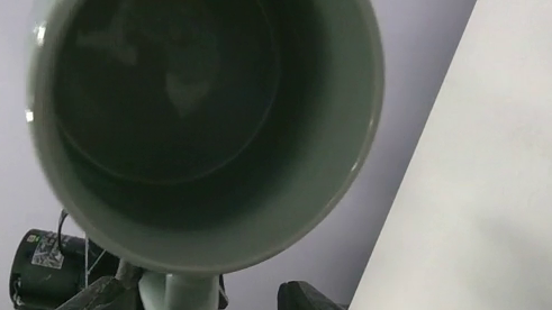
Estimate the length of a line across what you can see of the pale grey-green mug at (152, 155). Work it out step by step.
True size ≈ 8.0 cm
Edge pixels: (37, 155), (365, 155)
Apparent size = 365 - 37 = 328 px
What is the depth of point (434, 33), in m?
0.583
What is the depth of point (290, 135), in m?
0.147
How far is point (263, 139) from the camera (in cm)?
15.5
